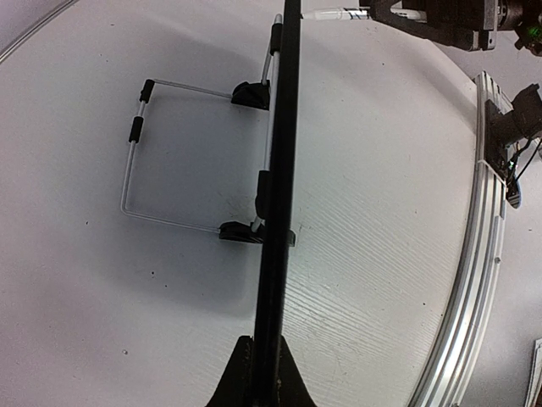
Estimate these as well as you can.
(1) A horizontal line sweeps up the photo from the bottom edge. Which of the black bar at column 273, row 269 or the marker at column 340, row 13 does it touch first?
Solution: the black bar
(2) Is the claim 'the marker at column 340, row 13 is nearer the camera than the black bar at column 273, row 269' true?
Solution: no
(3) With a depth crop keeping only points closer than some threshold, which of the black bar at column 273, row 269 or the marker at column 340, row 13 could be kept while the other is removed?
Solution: the black bar
